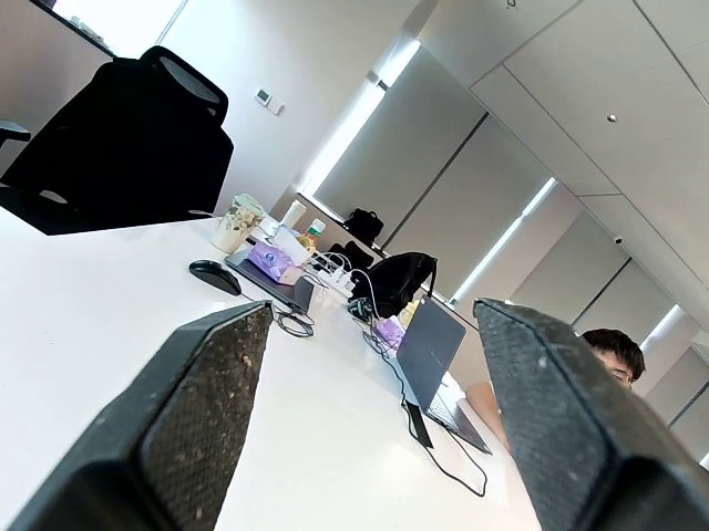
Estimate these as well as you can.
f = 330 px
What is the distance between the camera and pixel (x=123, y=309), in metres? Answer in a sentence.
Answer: The distance between the lens and pixel (x=123, y=309) is 0.413 metres.
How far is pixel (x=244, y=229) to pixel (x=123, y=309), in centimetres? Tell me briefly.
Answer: Straight-line distance, pixel (x=244, y=229) to pixel (x=123, y=309): 47.0 centimetres.
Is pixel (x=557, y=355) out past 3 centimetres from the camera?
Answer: Yes
